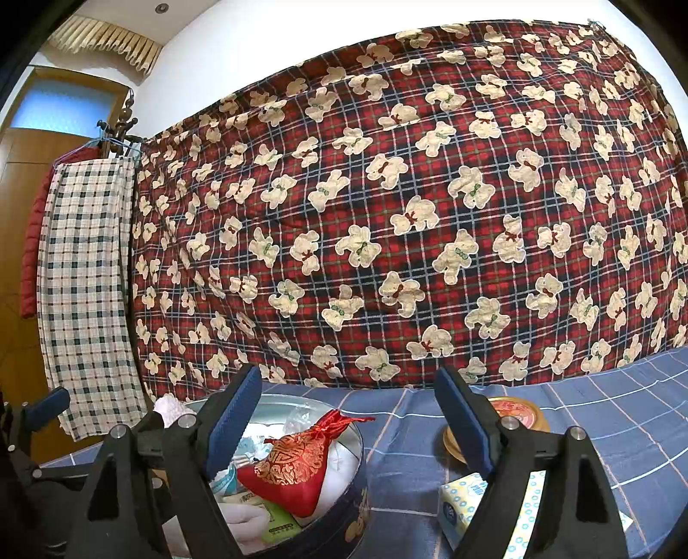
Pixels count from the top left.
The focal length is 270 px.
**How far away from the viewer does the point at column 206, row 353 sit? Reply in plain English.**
In this image, the depth of the point at column 206, row 353 is roughly 24.4 inches.

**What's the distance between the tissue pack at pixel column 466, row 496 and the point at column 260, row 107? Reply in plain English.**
The distance of the tissue pack at pixel column 466, row 496 from the point at column 260, row 107 is about 29.6 inches.

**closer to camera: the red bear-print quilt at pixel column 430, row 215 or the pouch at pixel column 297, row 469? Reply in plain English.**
In the depth comparison of the red bear-print quilt at pixel column 430, row 215 and the pouch at pixel column 297, row 469, the closer one is the pouch.

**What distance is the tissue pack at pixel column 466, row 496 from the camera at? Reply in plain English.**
The picture puts the tissue pack at pixel column 466, row 496 at a depth of 4.9 inches.

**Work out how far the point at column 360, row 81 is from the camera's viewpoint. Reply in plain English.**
The point at column 360, row 81 appears at a camera distance of 15.1 inches.

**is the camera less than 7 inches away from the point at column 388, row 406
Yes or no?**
No

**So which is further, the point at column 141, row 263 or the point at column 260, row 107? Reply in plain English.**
Out of the point at column 141, row 263 and the point at column 260, row 107, the one further from the camera is the point at column 141, row 263.

